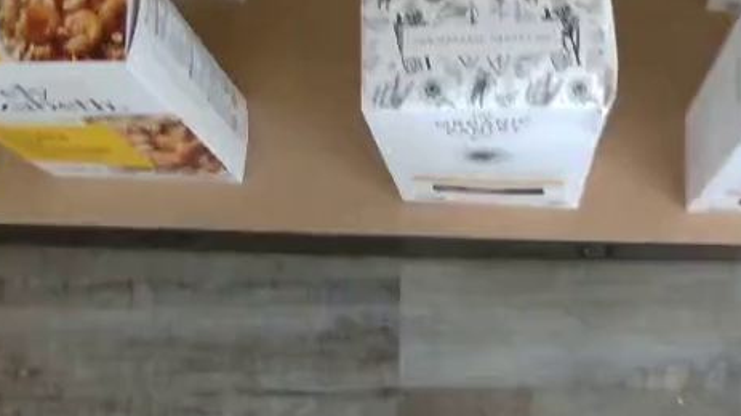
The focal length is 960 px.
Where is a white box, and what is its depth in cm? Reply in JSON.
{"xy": [492, 82], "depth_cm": 46.7}
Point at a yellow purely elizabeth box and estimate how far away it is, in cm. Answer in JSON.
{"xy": [61, 50], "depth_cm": 46.7}
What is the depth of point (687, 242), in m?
0.643
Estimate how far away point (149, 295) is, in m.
0.734
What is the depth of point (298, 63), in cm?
66.8
